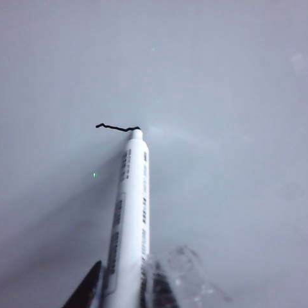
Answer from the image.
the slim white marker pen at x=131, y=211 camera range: 11.7 cm.
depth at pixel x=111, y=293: 8.5 cm.
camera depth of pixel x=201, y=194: 18.1 cm.
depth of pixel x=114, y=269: 9.3 cm.
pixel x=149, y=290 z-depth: 8.4 cm.
